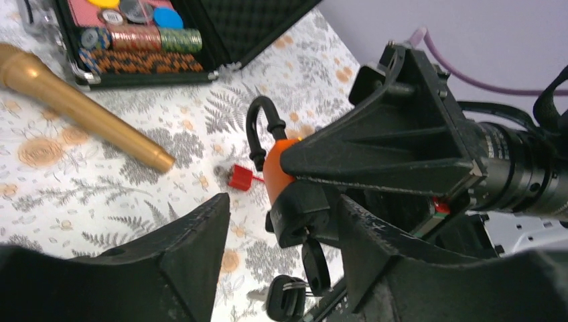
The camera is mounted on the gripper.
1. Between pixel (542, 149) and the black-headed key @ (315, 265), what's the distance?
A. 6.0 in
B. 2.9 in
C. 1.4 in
A
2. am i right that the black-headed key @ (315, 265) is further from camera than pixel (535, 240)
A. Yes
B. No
B
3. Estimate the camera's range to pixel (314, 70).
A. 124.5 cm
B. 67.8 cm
B
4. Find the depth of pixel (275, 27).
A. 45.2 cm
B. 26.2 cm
A
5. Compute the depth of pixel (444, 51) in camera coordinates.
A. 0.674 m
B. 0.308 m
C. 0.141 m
A
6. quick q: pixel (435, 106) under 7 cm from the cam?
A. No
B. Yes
A
